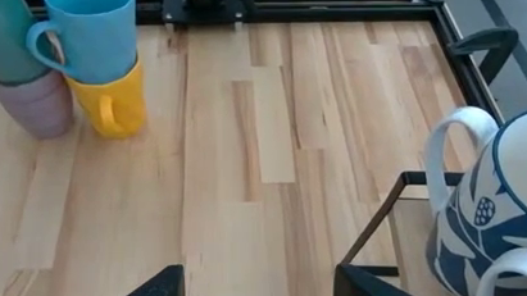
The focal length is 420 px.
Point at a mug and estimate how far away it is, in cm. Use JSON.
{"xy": [90, 1], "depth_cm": 45.1}
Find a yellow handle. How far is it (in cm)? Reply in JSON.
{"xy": [107, 103], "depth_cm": 46.1}
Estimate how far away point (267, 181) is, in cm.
50.3
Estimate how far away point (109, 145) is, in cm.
53.2
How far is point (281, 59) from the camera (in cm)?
61.7
